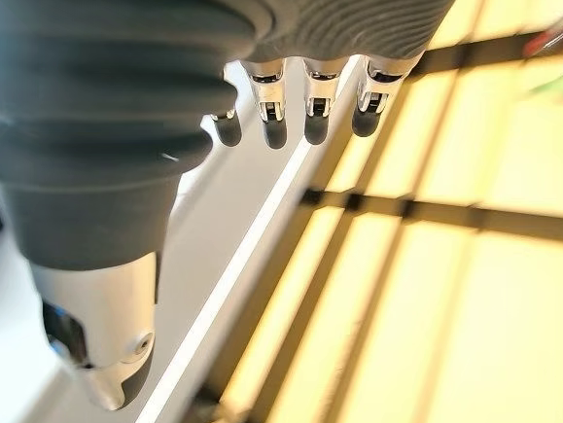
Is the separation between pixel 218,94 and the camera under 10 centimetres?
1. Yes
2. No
1. Yes
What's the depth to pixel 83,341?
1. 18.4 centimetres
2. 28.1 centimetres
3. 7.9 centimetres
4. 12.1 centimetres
4. 12.1 centimetres
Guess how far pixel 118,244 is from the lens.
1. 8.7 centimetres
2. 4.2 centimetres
1. 8.7 centimetres
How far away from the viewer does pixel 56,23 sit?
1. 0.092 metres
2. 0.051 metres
2. 0.051 metres
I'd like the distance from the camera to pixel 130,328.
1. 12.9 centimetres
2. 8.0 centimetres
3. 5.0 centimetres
1. 12.9 centimetres
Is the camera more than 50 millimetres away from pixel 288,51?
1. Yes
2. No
1. Yes
